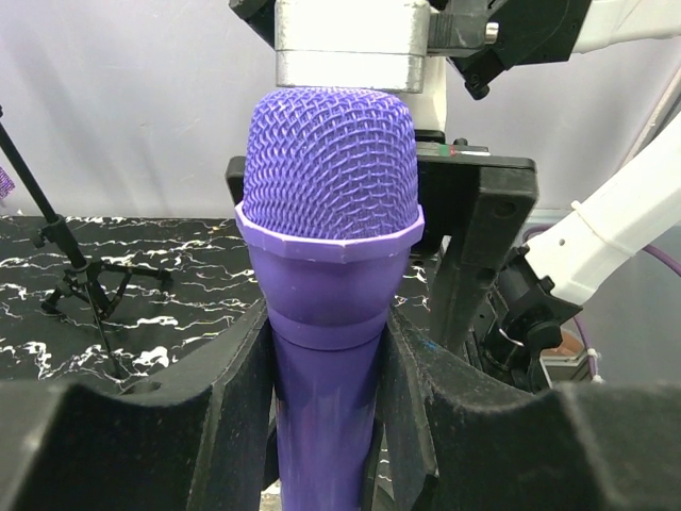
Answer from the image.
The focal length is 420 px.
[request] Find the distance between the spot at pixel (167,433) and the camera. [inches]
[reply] About 1.9 in
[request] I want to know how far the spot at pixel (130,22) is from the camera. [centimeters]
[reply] About 49.6 cm
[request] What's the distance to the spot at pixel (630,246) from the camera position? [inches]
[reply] About 14.0 in
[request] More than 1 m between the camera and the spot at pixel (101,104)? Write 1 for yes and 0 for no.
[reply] 0
